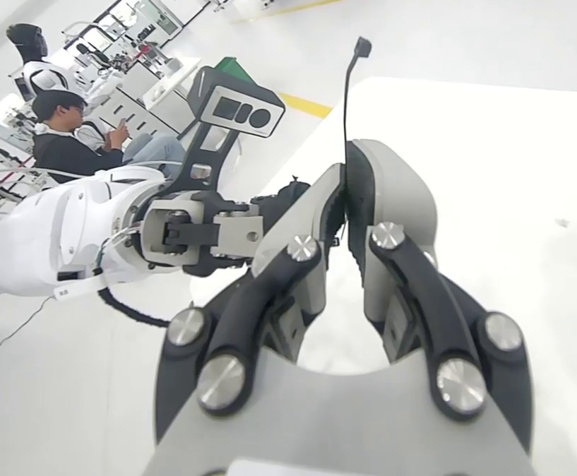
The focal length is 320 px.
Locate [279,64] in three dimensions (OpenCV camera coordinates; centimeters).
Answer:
(-10.9, -177.1, 296.7)

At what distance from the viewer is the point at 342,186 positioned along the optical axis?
10.9 cm

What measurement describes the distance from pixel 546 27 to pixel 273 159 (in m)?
1.70

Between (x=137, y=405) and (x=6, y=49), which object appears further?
(x=6, y=49)

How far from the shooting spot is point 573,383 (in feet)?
0.81

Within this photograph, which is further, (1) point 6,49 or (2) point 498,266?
(1) point 6,49

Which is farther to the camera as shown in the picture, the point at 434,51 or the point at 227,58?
the point at 227,58

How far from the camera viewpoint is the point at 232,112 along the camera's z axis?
236 millimetres

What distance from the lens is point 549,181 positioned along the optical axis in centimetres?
30.5

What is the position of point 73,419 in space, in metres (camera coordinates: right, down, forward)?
(-1.077, 0.876, 2.156)

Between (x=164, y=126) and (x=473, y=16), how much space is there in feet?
9.38

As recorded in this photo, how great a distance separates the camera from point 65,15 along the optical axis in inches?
186.49

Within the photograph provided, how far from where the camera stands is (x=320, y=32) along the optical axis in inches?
108.61

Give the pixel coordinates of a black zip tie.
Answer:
(364, 48)

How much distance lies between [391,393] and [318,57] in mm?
2912

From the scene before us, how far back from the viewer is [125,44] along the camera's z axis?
4.74m

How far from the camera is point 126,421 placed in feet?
6.08

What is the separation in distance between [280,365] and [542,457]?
0.964 ft
